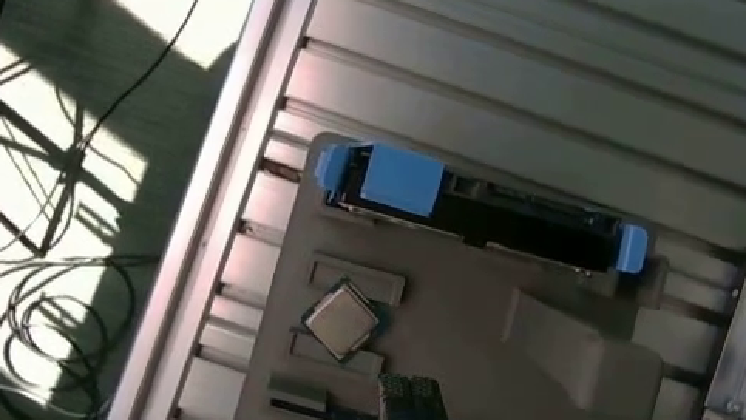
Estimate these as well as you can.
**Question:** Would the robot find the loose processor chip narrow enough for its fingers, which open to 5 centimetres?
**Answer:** yes

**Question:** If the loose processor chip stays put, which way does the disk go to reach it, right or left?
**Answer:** left

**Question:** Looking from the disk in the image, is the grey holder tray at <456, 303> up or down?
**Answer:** down

